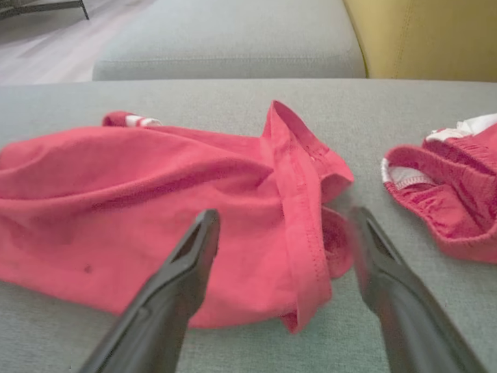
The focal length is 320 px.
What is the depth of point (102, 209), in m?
0.19
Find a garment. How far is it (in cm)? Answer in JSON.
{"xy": [66, 217], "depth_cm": 19.0}
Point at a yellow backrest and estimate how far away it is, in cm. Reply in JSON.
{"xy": [468, 1], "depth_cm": 46.5}
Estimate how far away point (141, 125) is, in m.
0.22
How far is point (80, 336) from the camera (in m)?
0.19
